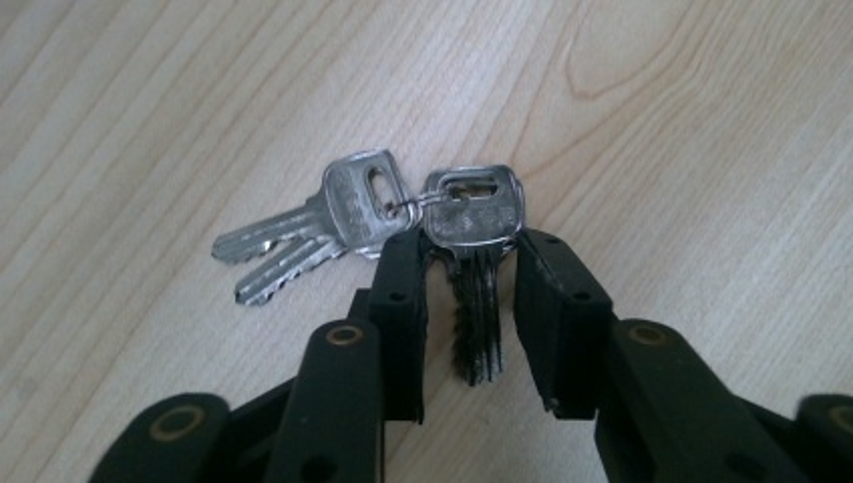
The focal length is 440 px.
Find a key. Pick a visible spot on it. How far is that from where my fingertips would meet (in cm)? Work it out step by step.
Where the fingertips would meet: at (464, 270), depth: about 11.4 cm
Key: at (475, 206), depth: about 9.3 cm
Forward = object depth - fingertip depth = 9.3 - 11.4 = -2.1 cm
Right of the fingertips: about 0.1 cm
Down from the fingertips: about -1.5 cm
Total distance = sqrt(forward^2 + right^2 + down^2) = sqrt((-2.1)^2 + 0.1^2 + (-1.5)^2) = 2.6 cm
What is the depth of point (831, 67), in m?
0.114
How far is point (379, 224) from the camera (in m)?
0.110
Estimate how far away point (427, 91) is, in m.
0.114
